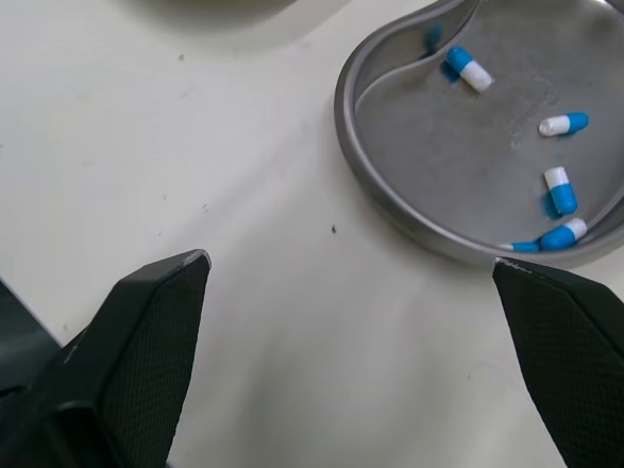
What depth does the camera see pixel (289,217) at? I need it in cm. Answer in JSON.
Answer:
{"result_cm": 15.0}
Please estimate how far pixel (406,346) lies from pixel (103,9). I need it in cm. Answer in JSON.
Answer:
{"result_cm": 18.1}
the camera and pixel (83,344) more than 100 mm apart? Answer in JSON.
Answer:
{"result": false}
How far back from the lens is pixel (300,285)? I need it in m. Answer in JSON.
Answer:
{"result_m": 0.142}
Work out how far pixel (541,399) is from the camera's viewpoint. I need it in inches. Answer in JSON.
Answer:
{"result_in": 3.1}
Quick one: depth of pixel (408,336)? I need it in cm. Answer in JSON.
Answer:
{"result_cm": 13.7}
